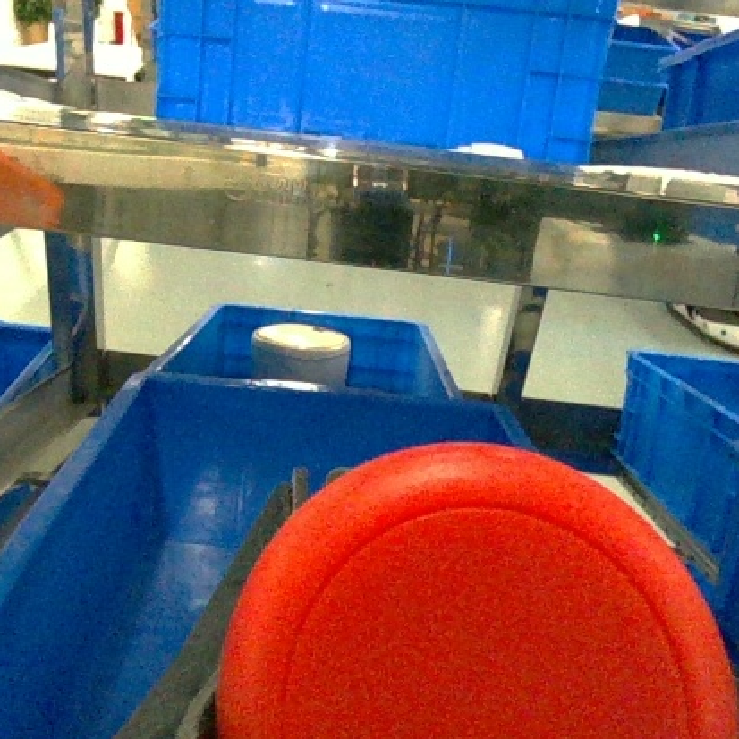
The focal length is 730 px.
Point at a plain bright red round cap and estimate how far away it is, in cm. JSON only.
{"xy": [485, 623], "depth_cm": 6.0}
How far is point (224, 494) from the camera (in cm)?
70.9
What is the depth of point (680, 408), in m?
0.921
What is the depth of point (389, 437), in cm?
70.2
